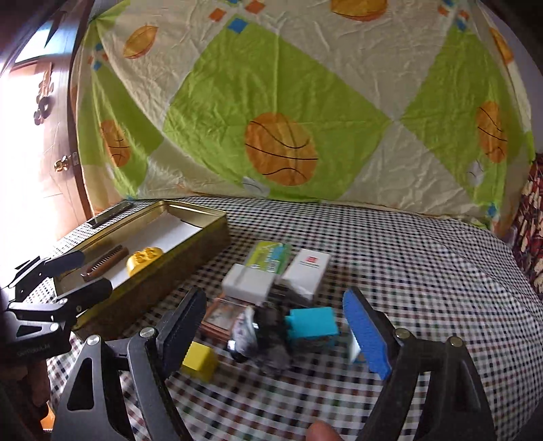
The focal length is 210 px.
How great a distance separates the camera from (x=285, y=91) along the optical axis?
34.4 cm

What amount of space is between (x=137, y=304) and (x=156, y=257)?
6.8 centimetres

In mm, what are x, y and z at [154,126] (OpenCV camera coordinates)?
(-322, -290, 443)

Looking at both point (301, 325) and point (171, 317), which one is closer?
point (171, 317)

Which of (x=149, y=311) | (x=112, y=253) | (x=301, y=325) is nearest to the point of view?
(x=301, y=325)

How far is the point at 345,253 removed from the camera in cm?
30.9

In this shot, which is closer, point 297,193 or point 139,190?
point 297,193

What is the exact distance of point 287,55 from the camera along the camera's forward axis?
0.30 metres

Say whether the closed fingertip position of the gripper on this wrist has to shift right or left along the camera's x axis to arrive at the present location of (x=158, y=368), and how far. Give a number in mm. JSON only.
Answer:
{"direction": "left", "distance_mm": 43}

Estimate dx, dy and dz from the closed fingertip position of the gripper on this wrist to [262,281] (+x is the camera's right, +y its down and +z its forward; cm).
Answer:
(-1.3, 1.2, 8.0)

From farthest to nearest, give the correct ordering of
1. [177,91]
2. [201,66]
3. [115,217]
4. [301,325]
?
1. [115,217]
2. [177,91]
3. [201,66]
4. [301,325]

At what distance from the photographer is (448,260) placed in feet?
0.88

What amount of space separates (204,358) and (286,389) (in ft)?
0.24

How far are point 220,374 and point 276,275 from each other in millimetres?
118

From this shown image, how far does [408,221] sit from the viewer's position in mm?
383

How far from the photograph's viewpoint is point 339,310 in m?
0.21

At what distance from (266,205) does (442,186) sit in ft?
1.39

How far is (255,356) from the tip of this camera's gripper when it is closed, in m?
0.06

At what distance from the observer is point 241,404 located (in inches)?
4.91

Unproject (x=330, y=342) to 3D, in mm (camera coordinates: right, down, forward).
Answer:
(49, 96, 162)

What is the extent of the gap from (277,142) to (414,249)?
334 mm

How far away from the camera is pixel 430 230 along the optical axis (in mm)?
353

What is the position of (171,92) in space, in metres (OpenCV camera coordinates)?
(-0.245, -0.340, 0.370)

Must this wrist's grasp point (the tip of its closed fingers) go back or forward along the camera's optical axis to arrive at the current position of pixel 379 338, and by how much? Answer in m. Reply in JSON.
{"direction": "back", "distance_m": 0.060}

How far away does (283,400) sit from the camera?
0.13 m

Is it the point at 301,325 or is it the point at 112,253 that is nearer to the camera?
the point at 301,325

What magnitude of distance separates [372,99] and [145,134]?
1.870 feet
